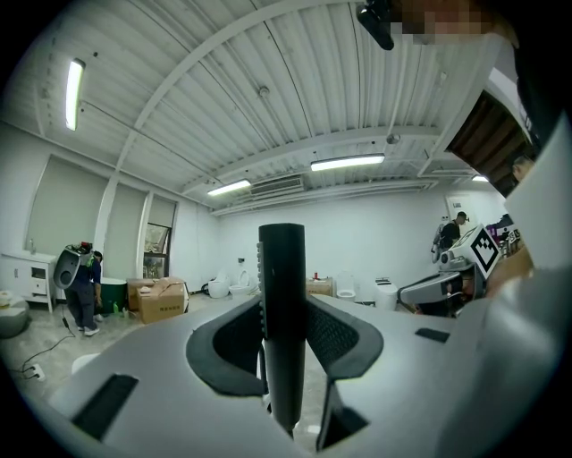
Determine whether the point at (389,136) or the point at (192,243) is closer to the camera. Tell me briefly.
Should be the point at (389,136).
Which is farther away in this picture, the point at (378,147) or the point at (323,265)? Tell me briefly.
The point at (323,265), by depth.
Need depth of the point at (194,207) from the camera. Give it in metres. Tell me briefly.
Roughly 3.56 metres from the viewpoint.
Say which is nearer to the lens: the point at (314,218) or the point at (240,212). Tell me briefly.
Going with the point at (314,218).
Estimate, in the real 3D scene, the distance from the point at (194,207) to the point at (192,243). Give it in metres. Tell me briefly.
roughly 1.09 metres
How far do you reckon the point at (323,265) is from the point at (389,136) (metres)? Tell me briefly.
Close to 2.69 metres.
